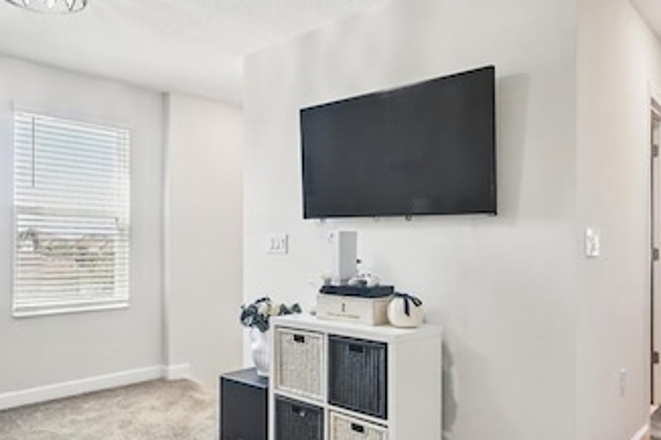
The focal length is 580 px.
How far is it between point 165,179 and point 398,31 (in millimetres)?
2464

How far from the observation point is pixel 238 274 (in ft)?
17.2

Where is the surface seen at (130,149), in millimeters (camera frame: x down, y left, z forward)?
(-560, 1596, 4501)

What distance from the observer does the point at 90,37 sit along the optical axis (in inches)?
138

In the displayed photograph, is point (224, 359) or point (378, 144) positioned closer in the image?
point (378, 144)

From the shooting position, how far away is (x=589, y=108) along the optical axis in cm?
263

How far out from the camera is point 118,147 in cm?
444

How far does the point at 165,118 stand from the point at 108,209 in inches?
36.2

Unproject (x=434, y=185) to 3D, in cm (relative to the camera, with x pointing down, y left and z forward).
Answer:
(-15, -47, 277)

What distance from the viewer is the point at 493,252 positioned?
267 centimetres

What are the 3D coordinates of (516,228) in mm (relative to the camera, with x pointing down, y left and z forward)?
(40, -783, 2614)

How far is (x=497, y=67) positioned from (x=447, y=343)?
49.9 inches

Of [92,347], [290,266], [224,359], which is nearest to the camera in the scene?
[290,266]

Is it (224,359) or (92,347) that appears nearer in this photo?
(92,347)

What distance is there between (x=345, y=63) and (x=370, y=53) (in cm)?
17

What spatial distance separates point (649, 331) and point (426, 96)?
2262mm

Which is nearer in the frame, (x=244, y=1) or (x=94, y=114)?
(x=244, y=1)

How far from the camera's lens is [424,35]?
2.94 meters

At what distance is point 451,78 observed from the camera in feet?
8.93

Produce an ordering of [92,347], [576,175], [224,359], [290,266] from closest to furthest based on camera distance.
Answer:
[576,175]
[290,266]
[92,347]
[224,359]

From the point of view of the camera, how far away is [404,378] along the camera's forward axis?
8.14 ft

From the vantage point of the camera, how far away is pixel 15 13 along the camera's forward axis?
10.1 ft

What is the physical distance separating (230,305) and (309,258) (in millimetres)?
1948
